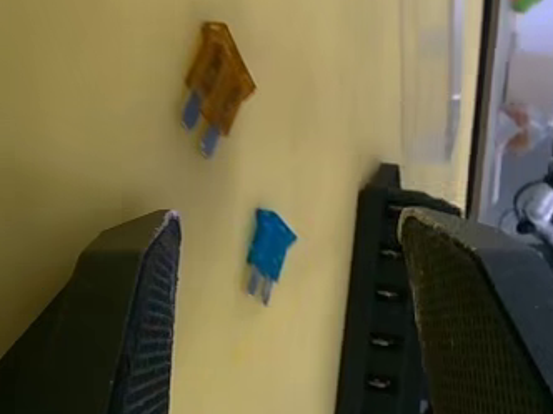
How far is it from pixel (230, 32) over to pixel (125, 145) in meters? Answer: 0.043
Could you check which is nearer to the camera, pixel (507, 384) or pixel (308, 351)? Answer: pixel (507, 384)
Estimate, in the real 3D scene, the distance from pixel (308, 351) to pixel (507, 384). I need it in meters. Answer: 0.138
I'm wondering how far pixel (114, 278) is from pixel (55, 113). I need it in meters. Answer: 0.025
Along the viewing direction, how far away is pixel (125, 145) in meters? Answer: 0.099
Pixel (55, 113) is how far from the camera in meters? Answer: 0.083
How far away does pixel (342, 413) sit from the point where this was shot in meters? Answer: 0.240
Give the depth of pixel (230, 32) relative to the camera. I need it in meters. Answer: 0.130
